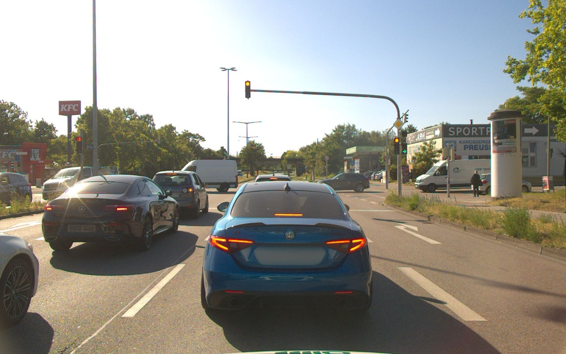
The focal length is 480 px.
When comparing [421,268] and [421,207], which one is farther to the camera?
[421,207]

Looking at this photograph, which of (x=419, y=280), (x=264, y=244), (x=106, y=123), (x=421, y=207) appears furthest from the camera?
(x=106, y=123)

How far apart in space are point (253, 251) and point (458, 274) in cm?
435

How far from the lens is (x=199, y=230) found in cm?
1274

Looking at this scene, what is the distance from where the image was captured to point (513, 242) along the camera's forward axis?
11.1m

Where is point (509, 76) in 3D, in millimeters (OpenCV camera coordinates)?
(12059, -5042, 25821)

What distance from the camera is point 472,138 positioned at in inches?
2191

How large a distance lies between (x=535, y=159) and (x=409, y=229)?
162 feet

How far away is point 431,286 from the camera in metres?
6.66

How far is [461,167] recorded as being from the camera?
38882mm

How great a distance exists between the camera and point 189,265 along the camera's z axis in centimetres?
791

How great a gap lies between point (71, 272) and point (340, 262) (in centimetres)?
482

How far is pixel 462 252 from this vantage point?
9682 millimetres

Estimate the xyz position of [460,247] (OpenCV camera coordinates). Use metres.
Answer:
(3.74, 1.52, 10.30)

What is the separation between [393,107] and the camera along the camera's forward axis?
24.5 m

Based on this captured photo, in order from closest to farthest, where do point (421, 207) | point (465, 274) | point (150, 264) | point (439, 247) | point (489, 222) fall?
point (465, 274) < point (150, 264) < point (439, 247) < point (489, 222) < point (421, 207)

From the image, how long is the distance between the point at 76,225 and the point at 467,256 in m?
7.38

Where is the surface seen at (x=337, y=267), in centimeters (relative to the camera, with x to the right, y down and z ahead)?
(48, 86, 460)

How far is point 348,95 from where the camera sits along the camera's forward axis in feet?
81.3

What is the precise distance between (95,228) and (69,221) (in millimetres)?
470

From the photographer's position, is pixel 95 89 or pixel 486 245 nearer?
pixel 486 245

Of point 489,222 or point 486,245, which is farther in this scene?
point 489,222

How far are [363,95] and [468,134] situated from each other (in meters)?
35.0
